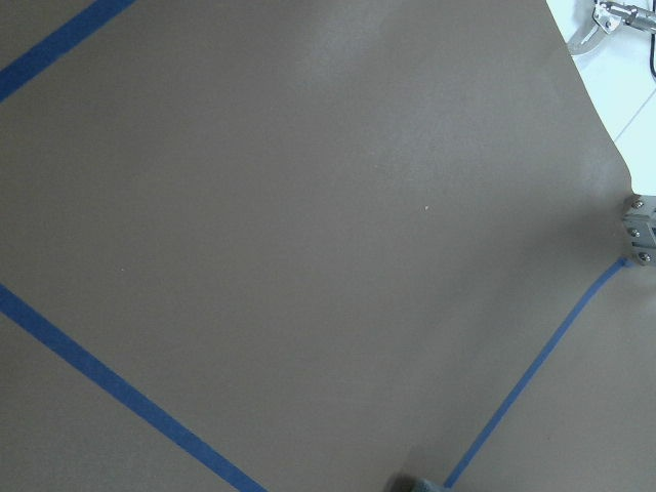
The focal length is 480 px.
> Based on this photo, what's the distance between the point at (68, 340) and the point at (209, 453) in cm? Tell me briefly.
Roughly 11 centimeters.
> What's the camera's distance to the point at (527, 18) in cm? Tell me briefly.
Around 36 centimeters.
> From the point at (527, 18), how far is the point at (268, 202) in cm? Tell me briefly.
They're about 25 centimeters apart.
> What is the true 3D distance from the point at (292, 340) to the point at (573, 238) in cm? Tell me briefly.
About 27 centimeters apart.
> Compare the point at (268, 202) with the point at (68, 340): which one is closer to the camera? Tell me briefly.
The point at (68, 340) is nearer the lens.
> So how far away from us is the point at (573, 238) in this picture in cm? Tell me briefly.
42 centimeters from the camera.
> Compute the depth of the point at (209, 453) in camera coordinates. Measure in cm. Tell me briefly.
Close to 29 centimeters.
